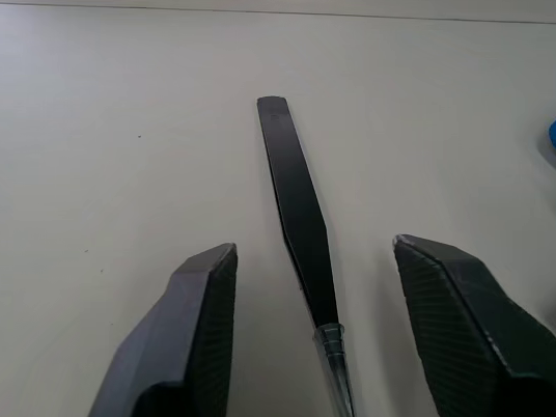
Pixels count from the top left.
Operator: What is the true 3D distance from point (82, 287) to point (328, 393), in inches? Answer in JSON.
Robot: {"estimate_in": 3}
Operator: please estimate depth for the tweezer located at (300, 224)
Answer in inches. Answer in JSON.
Robot: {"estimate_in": 5}
Operator: What is the range offset of point (72, 252) behind point (328, 393), in inches? Answer in JSON.
Robot: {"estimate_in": 1}
Operator: Which one is deeper in the image, point (242, 123) or point (100, 245)? Answer in JSON.
Robot: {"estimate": "point (242, 123)"}
Operator: Distance of the tweezer located at (300, 224) relative to point (100, 245), in inches? Answer in JSON.
Robot: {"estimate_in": 2}
Operator: For this image, determine the depth of point (324, 306). Answer in inches. Answer in JSON.
Robot: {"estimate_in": 4}
